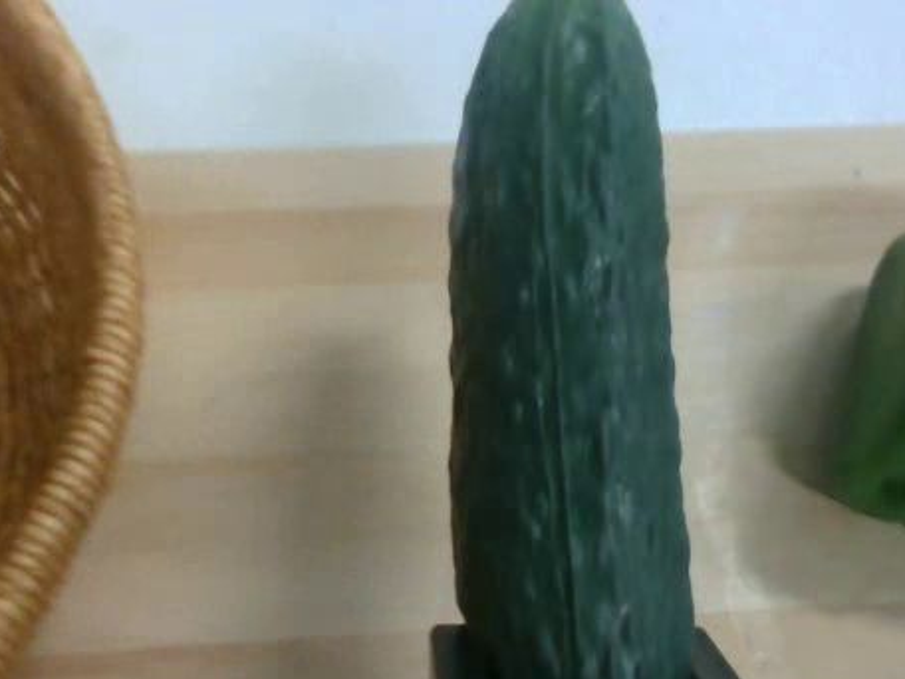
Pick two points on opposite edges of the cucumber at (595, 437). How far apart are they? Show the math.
True size ≈ 3.1 cm
Edges: (450, 447), (678, 432)
Size in pixels = √((678 − 450)² + (447 − 432)²) = 228 px
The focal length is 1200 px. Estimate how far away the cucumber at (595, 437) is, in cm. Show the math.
Depth = focal length × true size ÷ size in pixels = 1200 × 3.1 ÷ 228 = 16.3 cm
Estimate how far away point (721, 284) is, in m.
0.33
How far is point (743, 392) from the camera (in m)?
0.32
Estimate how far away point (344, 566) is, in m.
0.29
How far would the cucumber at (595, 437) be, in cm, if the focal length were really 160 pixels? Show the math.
Depth = focal length × true size ÷ size in pixels = 160 × 3.1 ÷ 228 = 2.2 cm
